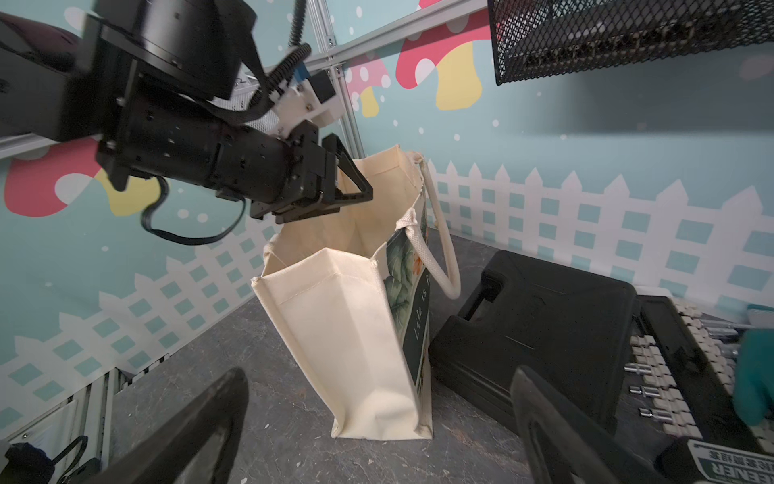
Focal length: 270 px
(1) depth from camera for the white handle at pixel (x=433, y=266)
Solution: 28.0 cm.
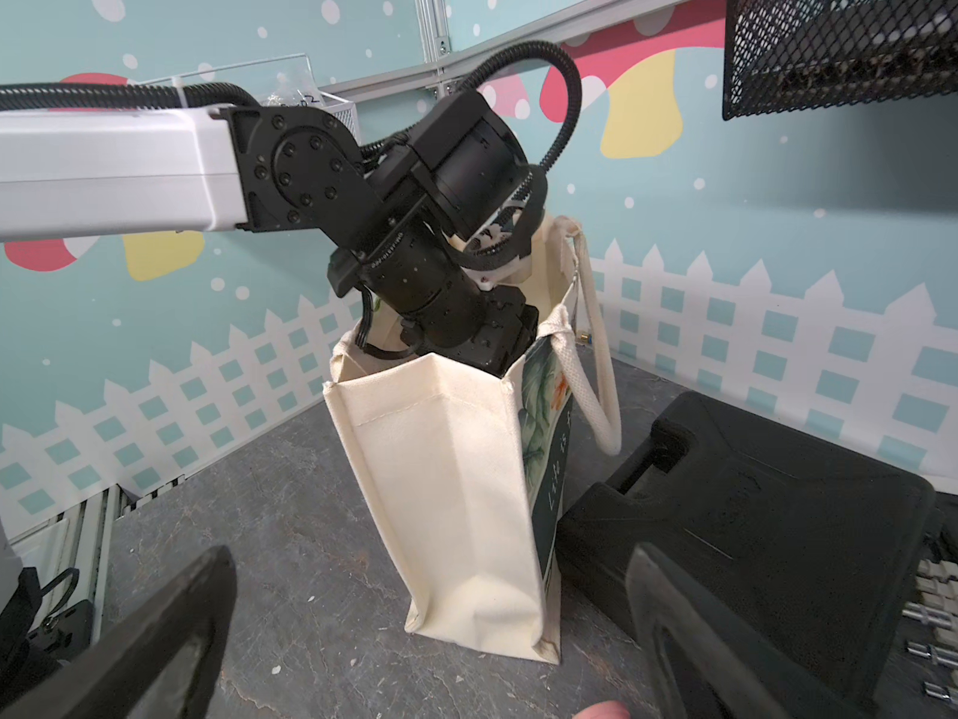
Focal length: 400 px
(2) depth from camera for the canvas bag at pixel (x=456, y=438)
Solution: 24.8 cm.
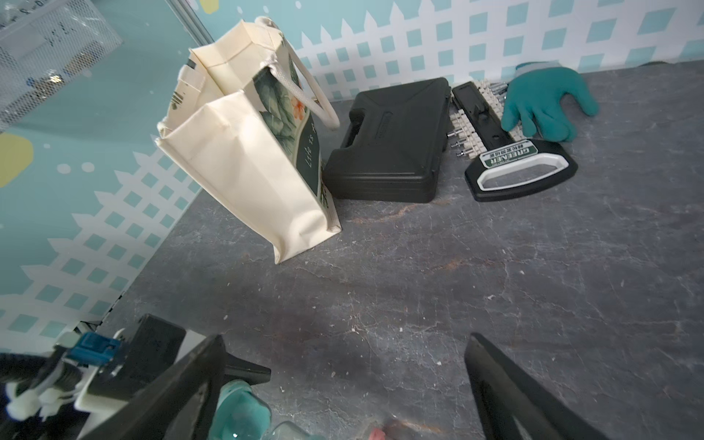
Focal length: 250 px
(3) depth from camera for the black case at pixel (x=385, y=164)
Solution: 39.0 cm.
